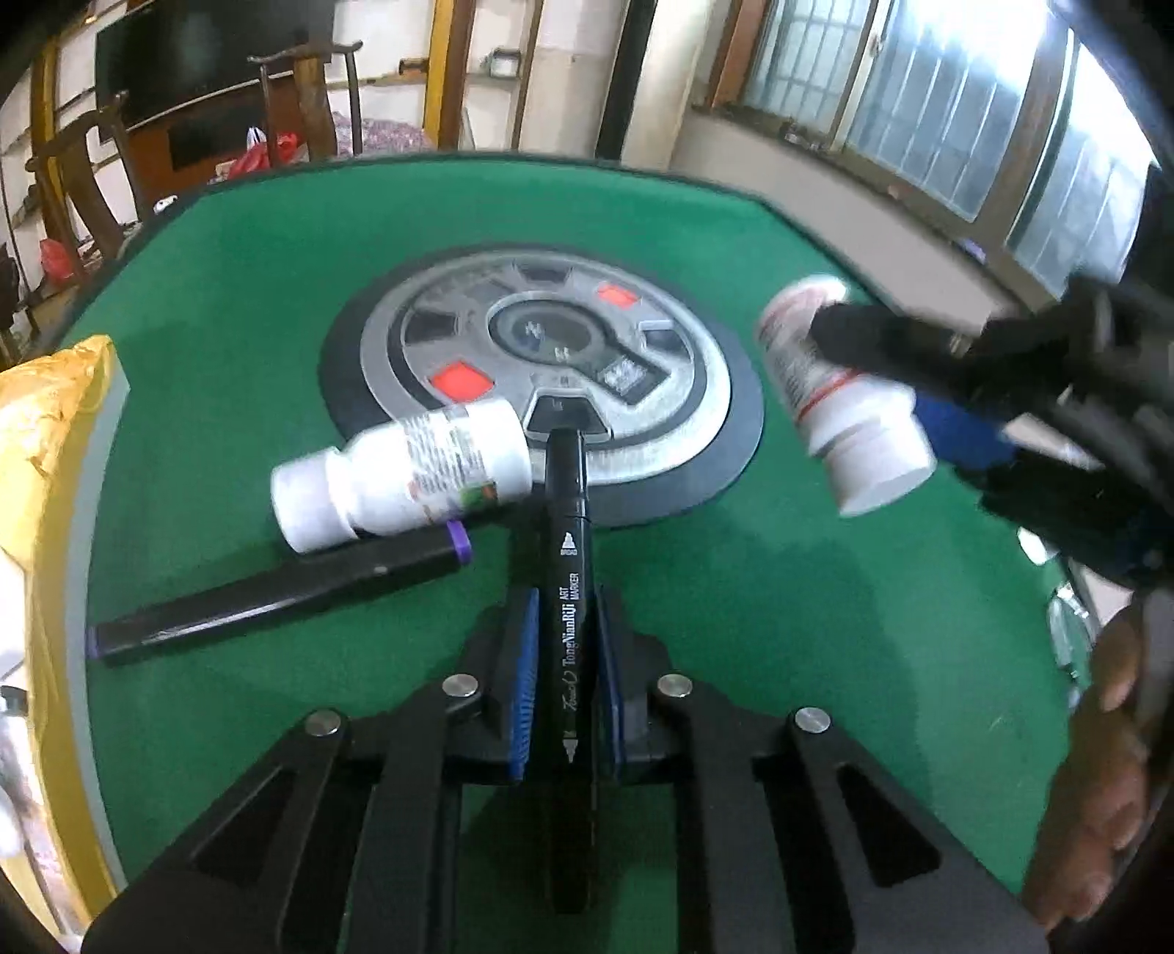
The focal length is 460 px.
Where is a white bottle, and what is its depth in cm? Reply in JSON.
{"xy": [438, 465], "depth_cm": 12.6}
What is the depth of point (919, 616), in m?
0.16
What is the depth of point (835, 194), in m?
1.00
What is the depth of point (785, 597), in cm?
15.4
